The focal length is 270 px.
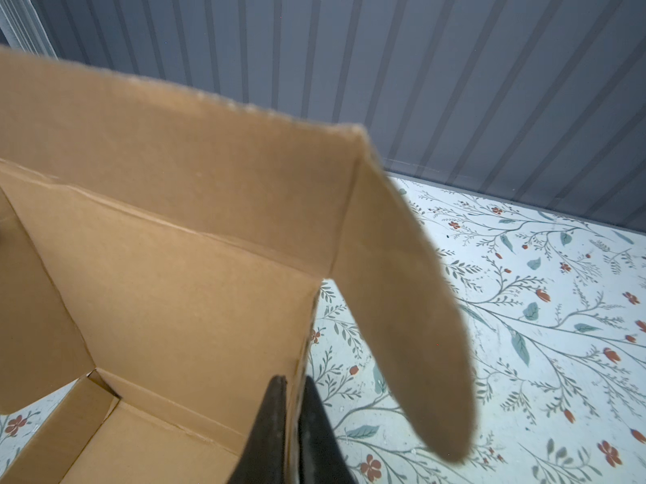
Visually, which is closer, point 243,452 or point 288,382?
point 243,452

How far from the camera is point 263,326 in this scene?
0.109 meters

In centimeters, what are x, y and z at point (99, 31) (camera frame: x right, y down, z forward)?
(-40.6, -35.9, 44.2)

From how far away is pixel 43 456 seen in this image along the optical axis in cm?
16.2

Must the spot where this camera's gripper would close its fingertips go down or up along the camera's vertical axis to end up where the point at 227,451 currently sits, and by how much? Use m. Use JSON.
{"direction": "down", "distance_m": 0.098}

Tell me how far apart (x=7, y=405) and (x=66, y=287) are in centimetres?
6.8

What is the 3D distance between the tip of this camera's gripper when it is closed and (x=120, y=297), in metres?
0.092

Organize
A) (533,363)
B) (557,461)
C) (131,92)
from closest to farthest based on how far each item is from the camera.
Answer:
(131,92), (557,461), (533,363)

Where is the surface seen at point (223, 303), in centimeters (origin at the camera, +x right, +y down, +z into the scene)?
(-4.1, 2.3, 10.7)

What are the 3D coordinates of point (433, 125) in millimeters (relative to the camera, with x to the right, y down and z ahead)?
(175, -177, 461)

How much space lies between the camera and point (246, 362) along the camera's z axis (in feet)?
0.418

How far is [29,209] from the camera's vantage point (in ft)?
0.322

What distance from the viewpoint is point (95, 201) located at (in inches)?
3.36

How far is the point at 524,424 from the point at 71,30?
0.849 metres

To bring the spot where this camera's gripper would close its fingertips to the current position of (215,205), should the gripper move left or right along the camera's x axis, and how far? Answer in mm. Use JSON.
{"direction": "left", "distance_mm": 17}

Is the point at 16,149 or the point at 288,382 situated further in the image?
the point at 288,382

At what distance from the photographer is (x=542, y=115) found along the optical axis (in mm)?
427

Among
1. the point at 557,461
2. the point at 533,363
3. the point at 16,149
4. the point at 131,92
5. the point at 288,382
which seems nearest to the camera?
the point at 131,92

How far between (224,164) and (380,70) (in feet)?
1.442

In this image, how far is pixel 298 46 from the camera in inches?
16.24

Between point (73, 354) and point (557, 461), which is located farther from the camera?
point (557, 461)

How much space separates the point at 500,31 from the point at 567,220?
28.9cm

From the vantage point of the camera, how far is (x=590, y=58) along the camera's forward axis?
37.5 centimetres

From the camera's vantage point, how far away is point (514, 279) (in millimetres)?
377

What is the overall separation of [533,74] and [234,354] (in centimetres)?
49.3

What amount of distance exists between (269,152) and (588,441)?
367 millimetres

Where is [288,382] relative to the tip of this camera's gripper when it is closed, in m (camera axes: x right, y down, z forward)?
(-0.004, 0.010, 0.026)
